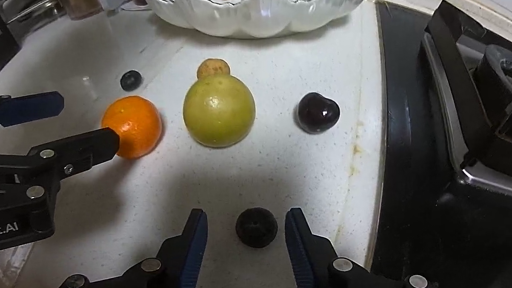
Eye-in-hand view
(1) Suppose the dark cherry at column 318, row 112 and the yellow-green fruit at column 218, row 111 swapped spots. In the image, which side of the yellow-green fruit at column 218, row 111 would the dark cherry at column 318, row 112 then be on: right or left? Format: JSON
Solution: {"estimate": "left"}
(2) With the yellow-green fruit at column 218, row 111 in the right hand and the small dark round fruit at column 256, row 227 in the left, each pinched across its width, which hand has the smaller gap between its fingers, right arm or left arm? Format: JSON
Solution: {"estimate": "left arm"}
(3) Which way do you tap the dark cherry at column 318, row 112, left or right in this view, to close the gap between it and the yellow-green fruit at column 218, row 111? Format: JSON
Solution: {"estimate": "left"}
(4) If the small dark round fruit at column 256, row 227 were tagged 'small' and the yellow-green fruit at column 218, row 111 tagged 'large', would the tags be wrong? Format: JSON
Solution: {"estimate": "no"}
